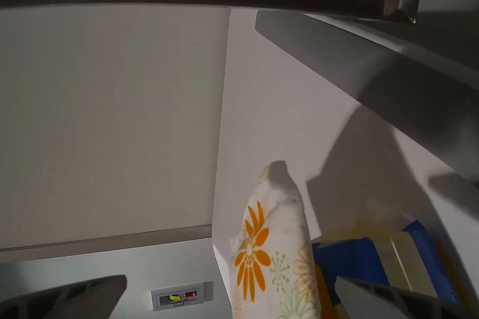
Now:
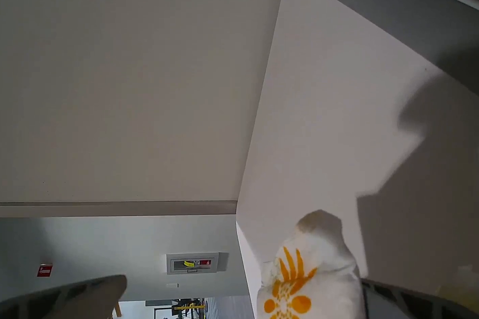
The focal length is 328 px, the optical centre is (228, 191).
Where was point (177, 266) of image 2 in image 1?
[163, 301]
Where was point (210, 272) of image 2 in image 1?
[196, 303]
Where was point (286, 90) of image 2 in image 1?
[240, 119]
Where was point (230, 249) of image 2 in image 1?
[213, 277]
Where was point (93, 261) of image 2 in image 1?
hidden
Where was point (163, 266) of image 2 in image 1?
[149, 303]
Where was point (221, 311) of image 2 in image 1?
out of view
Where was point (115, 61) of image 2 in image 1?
[83, 107]
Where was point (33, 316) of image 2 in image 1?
on the gripper
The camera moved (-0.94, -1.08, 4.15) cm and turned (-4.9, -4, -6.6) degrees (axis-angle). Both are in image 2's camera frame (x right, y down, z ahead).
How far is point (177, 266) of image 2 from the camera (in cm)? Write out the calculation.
Same point in image 1: (163, 301)
Lens distortion: small
With the camera's turn undone = (163, 301) rotated by (4.9, 4, 6.6) degrees = (178, 263)
Parallax in y = 263 − 266 = -3 px, too small to triangulate
Estimated depth ≈ 349.8 cm
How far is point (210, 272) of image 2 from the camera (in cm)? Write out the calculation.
Same point in image 1: (196, 303)
Lens distortion: small
With the camera's turn undone = (196, 303) rotated by (4.9, 4, 6.6) degrees = (209, 269)
Parallax in y = 269 − 272 = -3 px, too small to triangulate
Estimated depth ≈ 364.2 cm
